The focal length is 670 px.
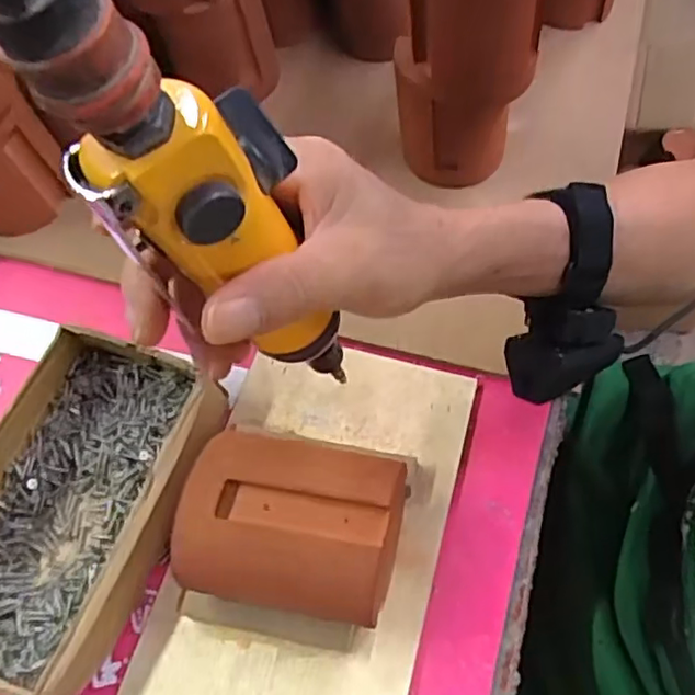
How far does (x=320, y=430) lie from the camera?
1.408 feet

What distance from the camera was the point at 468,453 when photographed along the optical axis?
0.413m

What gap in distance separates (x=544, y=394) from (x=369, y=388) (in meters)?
0.141

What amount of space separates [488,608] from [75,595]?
0.229 metres

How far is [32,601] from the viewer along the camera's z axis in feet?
1.354

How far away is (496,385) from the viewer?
17.13 inches

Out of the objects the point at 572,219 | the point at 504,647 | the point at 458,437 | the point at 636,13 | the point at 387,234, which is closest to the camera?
the point at 387,234

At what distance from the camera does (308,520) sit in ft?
1.101

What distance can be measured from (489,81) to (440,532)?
0.266 meters

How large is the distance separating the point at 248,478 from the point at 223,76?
338mm

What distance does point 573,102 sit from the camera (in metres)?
0.518

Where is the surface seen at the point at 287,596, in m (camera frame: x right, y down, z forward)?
(-0.026, 0.117, 0.342)

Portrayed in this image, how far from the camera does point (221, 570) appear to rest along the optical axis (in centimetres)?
34.6

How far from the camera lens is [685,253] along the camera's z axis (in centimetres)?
32.4

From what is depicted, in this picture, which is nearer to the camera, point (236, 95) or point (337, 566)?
point (236, 95)

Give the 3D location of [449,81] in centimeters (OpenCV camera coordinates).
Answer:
(6.1, -15.8, 37.8)

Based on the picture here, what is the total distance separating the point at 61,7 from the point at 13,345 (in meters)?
0.404

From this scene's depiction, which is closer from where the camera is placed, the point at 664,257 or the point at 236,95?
the point at 236,95

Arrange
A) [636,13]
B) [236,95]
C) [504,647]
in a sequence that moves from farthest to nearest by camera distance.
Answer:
1. [636,13]
2. [504,647]
3. [236,95]

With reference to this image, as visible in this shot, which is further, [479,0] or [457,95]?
[457,95]

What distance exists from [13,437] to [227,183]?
0.308m

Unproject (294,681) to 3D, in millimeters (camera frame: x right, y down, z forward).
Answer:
(-25, 170, 376)

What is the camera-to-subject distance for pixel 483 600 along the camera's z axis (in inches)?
15.06
